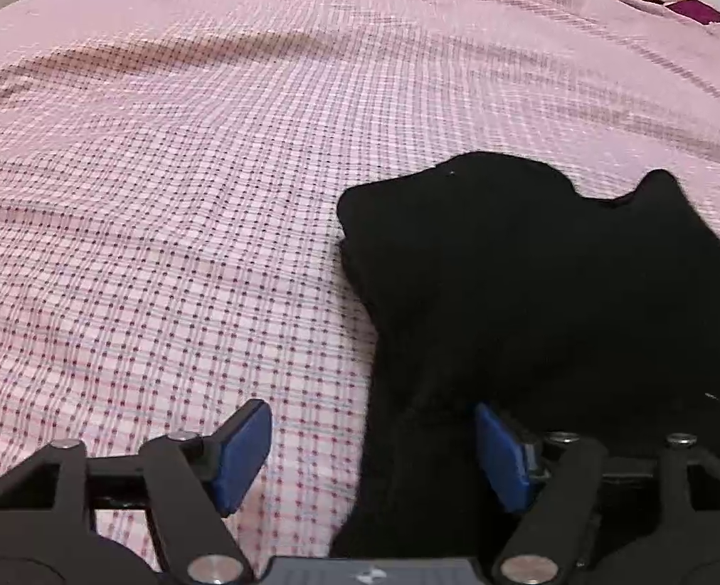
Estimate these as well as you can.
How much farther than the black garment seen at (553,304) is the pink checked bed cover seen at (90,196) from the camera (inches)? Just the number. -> 3.6
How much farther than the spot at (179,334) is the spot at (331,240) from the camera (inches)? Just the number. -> 2.3
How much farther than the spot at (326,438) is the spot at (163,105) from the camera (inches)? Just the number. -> 6.8
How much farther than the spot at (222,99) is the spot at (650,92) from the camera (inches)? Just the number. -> 7.7
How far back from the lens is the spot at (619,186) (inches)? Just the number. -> 15.0
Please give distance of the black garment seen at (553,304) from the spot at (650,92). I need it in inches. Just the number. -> 22.1
